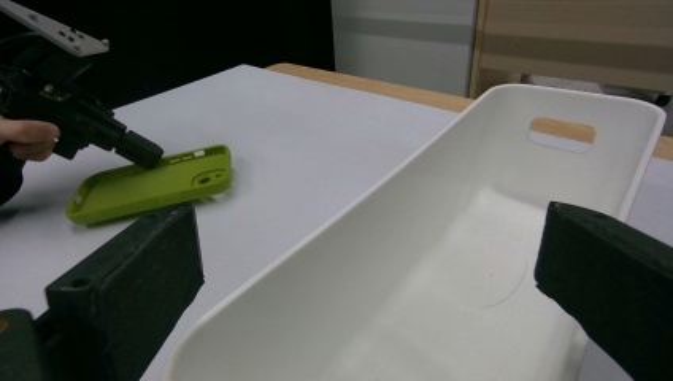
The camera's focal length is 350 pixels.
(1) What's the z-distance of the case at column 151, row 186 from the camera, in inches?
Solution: Roughly 13.5 inches.
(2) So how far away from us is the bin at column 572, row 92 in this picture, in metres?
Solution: Roughly 0.227 metres.
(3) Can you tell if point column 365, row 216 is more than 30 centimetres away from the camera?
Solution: No.
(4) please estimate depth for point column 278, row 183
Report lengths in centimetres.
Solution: Roughly 35.0 centimetres.
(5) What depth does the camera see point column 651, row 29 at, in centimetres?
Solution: Roughly 104.1 centimetres.
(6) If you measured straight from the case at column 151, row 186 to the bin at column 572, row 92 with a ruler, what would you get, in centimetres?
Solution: Roughly 36.6 centimetres.
